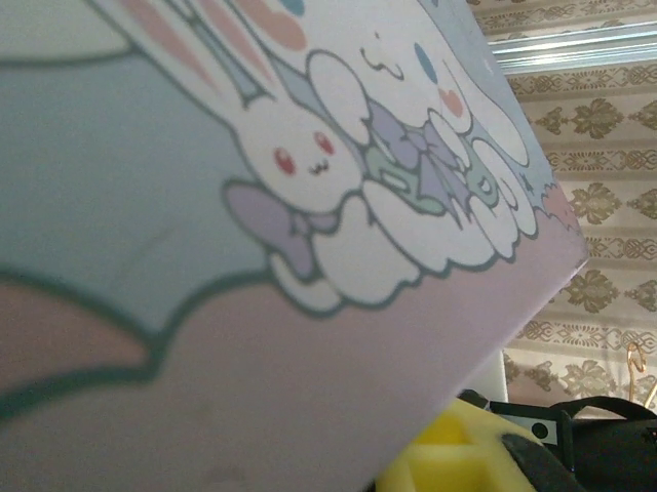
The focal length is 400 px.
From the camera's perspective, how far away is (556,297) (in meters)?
0.640

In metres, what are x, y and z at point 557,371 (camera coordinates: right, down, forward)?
(0.357, 0.198, 0.626)

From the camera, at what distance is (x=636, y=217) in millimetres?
615

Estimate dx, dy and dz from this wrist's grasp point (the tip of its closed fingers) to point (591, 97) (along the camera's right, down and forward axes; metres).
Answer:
(0.430, -0.282, 0.564)

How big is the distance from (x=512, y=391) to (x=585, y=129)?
0.447m

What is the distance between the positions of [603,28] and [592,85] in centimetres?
8.5

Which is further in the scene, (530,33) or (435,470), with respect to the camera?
(530,33)

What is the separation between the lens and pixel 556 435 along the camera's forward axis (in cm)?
16.2

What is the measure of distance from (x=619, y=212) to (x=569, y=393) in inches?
11.60

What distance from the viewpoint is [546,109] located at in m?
0.681

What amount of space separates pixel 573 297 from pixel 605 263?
7.1 cm

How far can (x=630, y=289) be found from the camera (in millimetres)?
606

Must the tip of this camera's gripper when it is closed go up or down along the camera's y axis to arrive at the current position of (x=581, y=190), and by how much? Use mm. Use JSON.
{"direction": "up", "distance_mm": 127}

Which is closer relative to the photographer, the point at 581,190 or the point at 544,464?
the point at 544,464

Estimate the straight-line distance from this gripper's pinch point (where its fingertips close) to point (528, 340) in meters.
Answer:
0.648

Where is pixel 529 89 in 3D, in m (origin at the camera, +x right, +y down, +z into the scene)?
(0.345, -0.275, 0.694)

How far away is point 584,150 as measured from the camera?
653 mm

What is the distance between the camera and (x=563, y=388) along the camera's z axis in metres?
0.621

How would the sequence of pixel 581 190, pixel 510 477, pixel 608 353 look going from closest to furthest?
1. pixel 510 477
2. pixel 608 353
3. pixel 581 190

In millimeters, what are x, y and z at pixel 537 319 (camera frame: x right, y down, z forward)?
(334, 118, 646)

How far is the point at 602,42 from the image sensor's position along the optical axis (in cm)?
64.0

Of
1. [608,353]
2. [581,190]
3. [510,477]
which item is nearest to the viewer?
[510,477]

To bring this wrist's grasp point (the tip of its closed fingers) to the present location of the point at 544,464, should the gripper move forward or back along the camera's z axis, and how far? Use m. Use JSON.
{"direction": "back", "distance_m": 0.039}

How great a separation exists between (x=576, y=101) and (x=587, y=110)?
0.90 inches

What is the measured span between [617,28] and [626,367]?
52.9 cm

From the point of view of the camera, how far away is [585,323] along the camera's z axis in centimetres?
62.2

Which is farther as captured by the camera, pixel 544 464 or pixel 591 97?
pixel 591 97
